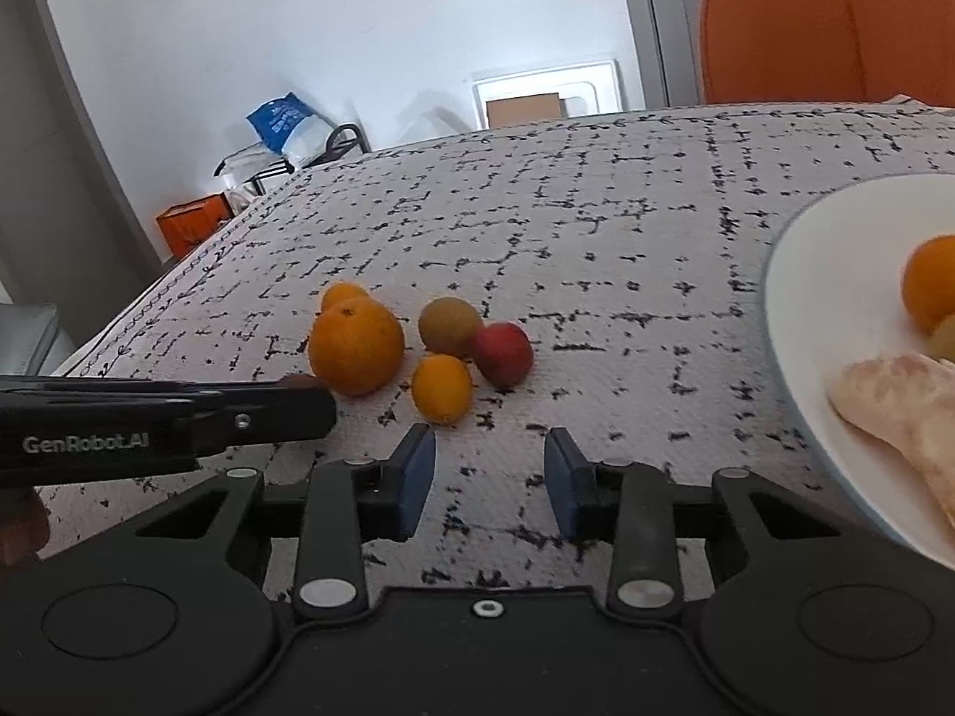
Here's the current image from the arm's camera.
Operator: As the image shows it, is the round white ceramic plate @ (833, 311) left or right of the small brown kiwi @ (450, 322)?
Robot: right
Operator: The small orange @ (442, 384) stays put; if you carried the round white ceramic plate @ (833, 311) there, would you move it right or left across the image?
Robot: left
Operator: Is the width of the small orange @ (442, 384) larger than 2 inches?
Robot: nope
